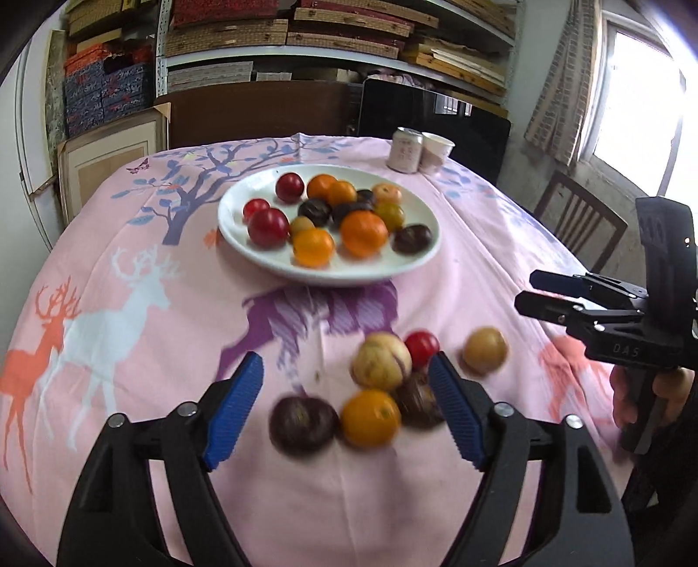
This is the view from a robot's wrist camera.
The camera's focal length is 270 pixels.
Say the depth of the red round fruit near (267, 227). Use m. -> 0.243 meters
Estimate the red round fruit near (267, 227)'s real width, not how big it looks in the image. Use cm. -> 4.1 centimeters
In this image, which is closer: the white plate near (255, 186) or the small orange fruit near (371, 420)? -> the small orange fruit
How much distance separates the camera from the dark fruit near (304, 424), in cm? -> 13.9 centimeters
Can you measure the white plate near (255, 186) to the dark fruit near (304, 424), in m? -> 0.296 meters
